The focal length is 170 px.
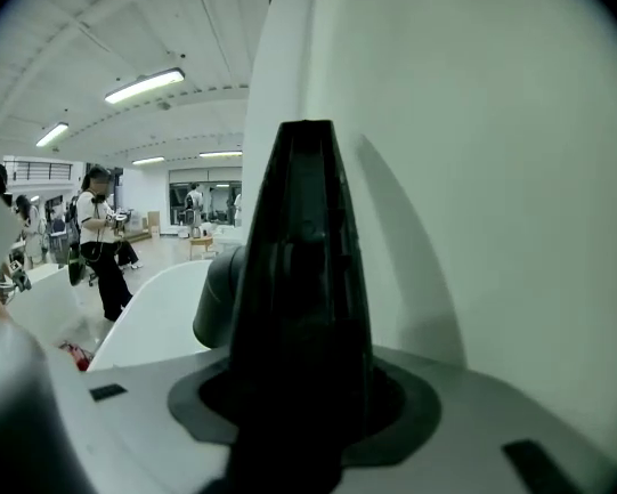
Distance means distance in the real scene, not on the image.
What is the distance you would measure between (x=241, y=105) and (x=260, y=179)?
304.6 cm

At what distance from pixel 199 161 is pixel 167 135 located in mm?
1294

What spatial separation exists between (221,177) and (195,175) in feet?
2.884

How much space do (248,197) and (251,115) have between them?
25.4 cm

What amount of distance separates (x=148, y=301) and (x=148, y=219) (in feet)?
19.763

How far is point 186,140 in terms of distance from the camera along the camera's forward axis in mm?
3481

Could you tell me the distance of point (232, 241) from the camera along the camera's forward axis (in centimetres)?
150.9

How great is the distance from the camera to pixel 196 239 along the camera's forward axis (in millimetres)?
3185

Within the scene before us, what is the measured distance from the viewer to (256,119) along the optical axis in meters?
0.437

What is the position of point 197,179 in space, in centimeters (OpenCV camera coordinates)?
(-327.9, -203.3, 444.4)

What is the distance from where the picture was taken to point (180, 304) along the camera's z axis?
91.5cm

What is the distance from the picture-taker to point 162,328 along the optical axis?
0.771 m

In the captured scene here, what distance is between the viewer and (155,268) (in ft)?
8.297

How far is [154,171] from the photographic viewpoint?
4225 mm

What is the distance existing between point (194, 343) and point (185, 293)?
12.96 inches

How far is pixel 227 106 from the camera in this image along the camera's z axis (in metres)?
2.330

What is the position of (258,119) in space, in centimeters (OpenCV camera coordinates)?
(-14.7, -38.2, 43.8)

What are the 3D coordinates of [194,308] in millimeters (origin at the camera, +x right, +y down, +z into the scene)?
(-737, 394, 952)
